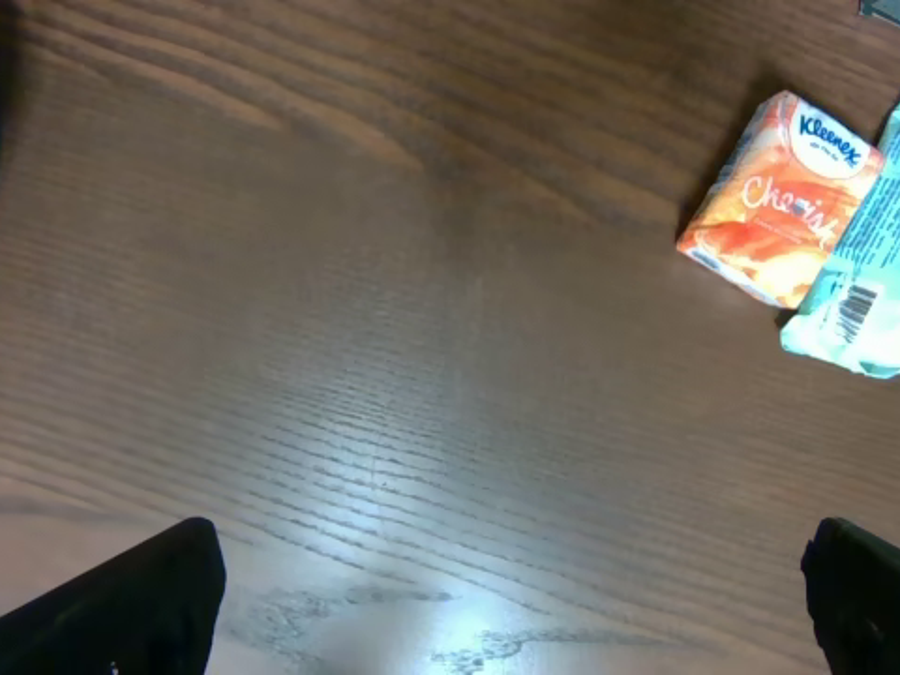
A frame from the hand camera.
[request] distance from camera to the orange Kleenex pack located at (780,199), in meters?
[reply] 0.241
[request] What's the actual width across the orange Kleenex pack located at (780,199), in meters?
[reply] 0.053
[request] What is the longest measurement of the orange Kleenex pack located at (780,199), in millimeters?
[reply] 74
